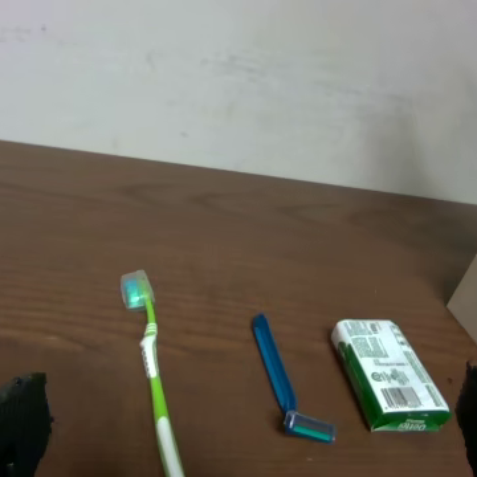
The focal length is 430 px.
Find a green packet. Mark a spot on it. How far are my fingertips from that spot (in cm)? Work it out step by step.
Where the fingertips would meet: at (241, 392), depth ≈ 9.5 cm
Green packet: at (403, 403), depth ≈ 28.6 cm
Forward = object depth - fingertip depth = 28.6 - 9.5 = 19.1 cm
Right of the fingertips ≈ 10.6 cm
Down from the fingertips ≈ 7.5 cm
Straight-line distance = √(forward² + right² + down²) = √(19.1² + 10.6² + 7.5²) = 23.1 cm
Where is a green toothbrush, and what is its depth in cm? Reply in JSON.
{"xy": [138, 296], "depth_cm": 34.5}
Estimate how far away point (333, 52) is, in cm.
54.3
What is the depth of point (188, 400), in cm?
28.5
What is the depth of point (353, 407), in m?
0.308
